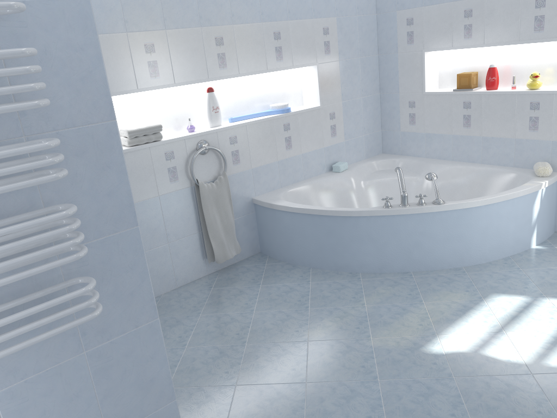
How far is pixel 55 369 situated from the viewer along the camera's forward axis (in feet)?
4.68

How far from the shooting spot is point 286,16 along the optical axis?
3.53 meters

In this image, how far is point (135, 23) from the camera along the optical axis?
9.29 feet

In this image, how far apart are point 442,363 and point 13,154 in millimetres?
1985

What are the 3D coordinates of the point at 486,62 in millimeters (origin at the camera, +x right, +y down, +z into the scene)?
(1611, -1135, 3735)

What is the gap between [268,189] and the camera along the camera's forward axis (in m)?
3.71

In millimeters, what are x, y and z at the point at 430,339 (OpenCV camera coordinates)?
(773, 663, 2453)

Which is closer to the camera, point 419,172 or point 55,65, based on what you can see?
point 55,65

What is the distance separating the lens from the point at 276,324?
9.02ft

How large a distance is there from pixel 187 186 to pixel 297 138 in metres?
1.02

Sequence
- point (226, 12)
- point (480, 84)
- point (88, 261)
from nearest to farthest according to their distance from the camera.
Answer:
point (88, 261) → point (226, 12) → point (480, 84)

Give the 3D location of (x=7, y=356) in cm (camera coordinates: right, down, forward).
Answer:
(-75, 41, 133)

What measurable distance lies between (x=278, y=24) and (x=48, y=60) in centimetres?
249

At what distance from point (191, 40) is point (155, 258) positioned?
1.43 meters

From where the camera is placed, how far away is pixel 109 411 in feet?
5.13

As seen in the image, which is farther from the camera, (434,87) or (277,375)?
(434,87)

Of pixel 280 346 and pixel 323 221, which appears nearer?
pixel 280 346

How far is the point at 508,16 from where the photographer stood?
11.0ft

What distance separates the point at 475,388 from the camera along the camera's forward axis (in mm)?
2082

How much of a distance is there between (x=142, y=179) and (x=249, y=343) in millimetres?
1226

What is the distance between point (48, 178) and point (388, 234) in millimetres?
2312

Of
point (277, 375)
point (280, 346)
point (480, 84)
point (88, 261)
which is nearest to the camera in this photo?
point (88, 261)

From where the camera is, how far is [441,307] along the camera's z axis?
2.72 m
